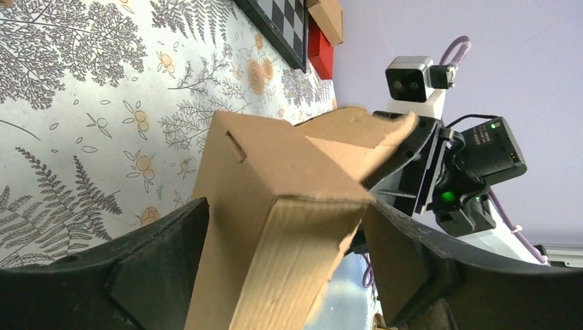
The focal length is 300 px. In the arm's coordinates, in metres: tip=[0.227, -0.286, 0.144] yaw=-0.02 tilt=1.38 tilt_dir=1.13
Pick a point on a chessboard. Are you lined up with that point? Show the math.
Chessboard: at (278, 16)
Going straight down, the gripper lands at: (114, 213)
Offset right in the image ≈ 0.179 m
Offset up in the image ≈ 0.290 m
Image right, in the arm's axes = (cos(yaw), sin(yaw)) = (cos(-0.02), sin(-0.02)) = (1.000, -0.020)
Image up, in the arm's axes = (-sin(yaw), cos(yaw)) = (0.020, 1.000)
Move = offset right · image right + offset up · image up = 0.179 · (1.000, -0.020) + 0.290 · (0.020, 1.000) = (0.185, 0.286) m
Goal = tip + move = (0.227, -0.286) + (0.185, 0.286) = (0.412, 0.000) m
Distance to move = √(0.185² + 0.286²) = 0.341 m
Lined up (within 0.02 m)? 0.341 ≥ 0.02, so no
